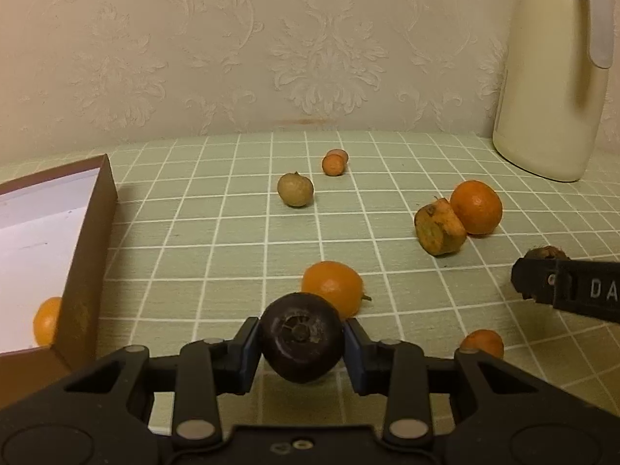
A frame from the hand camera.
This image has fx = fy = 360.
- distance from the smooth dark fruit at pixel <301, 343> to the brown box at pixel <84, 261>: 5.5 inches
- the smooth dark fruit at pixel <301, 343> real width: 1.3 inches
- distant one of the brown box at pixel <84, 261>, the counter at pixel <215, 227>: The counter
